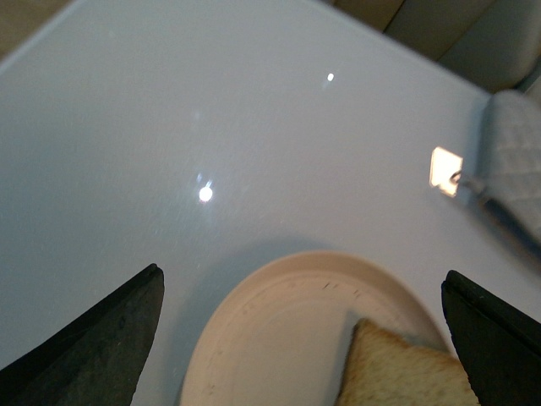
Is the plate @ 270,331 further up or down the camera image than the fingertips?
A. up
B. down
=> B. down
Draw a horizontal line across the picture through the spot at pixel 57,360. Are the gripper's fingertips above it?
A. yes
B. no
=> A. yes
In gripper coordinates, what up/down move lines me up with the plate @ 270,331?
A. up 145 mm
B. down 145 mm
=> B. down 145 mm
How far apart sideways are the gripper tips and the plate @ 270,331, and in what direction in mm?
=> left 8 mm
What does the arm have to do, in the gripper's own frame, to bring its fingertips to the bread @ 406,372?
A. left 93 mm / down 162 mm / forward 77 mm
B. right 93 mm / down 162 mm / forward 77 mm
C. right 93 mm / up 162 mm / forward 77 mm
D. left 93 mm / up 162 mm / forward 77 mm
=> B. right 93 mm / down 162 mm / forward 77 mm
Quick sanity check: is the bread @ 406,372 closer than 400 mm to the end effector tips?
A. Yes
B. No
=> A. Yes
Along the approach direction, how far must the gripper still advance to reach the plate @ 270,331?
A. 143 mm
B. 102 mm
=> B. 102 mm
